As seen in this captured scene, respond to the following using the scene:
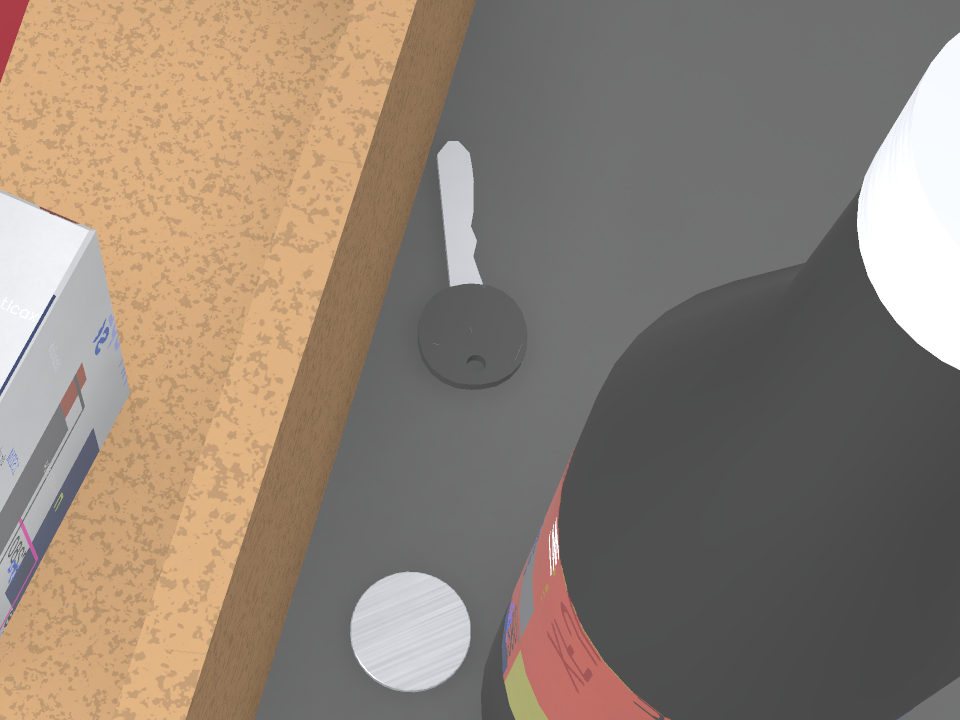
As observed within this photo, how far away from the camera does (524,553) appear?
39.0 cm

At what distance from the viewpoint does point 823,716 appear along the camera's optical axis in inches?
9.51

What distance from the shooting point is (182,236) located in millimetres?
405

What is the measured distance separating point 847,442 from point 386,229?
17.3 cm

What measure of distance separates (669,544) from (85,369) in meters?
0.150

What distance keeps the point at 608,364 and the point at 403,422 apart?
0.147 feet

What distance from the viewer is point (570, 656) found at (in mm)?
280

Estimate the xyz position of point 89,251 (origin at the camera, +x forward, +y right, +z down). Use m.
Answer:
(0.322, -0.064, -0.018)

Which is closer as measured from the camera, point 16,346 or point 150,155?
point 16,346

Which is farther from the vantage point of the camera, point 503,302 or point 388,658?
point 503,302

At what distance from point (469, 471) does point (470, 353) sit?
0.025 metres

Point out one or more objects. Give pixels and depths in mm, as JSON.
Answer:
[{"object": "coin", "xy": [410, 631], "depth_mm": 380}]

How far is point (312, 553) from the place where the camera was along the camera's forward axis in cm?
38.6

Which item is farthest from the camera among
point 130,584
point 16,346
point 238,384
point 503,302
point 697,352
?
point 503,302

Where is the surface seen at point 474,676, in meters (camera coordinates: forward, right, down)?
(0.380, -0.001, 0.061)

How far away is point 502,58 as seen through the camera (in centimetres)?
43.1

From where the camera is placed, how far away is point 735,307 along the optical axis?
0.231 m

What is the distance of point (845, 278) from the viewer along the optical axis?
7.35 inches
